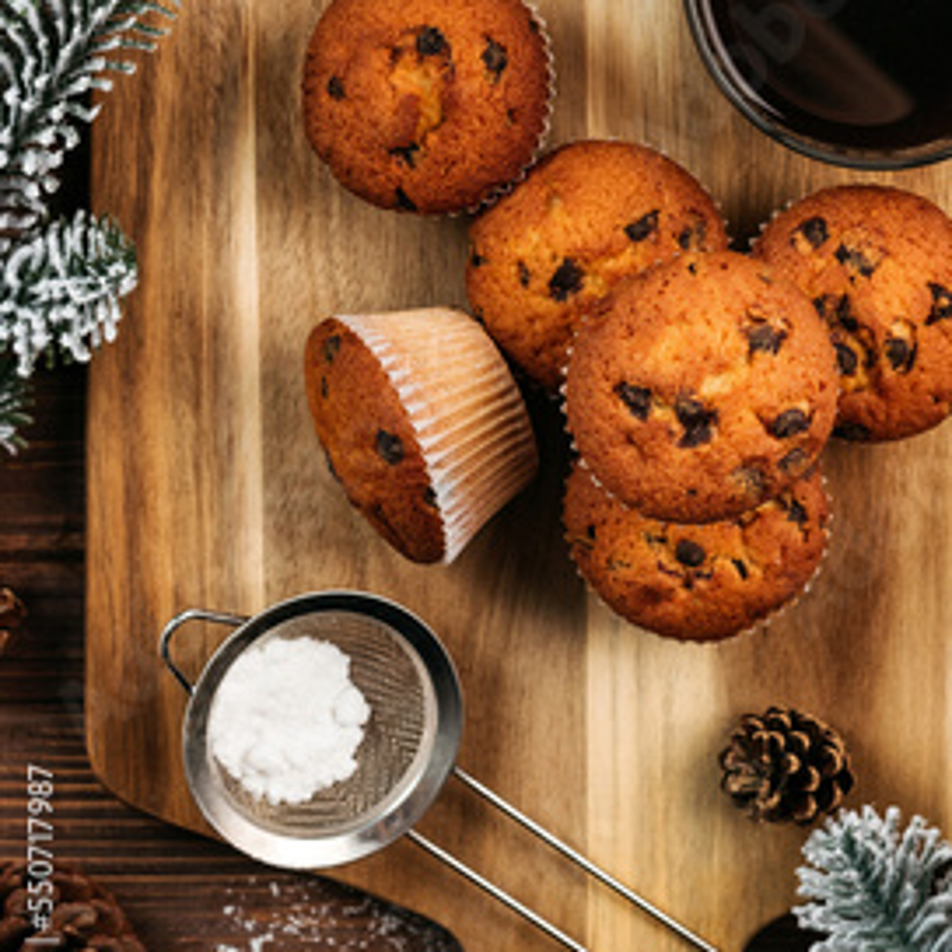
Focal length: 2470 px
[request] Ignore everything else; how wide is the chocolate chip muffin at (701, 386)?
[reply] Roughly 6.3 cm.
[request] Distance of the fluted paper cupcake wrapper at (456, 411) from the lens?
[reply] Roughly 60.7 cm.
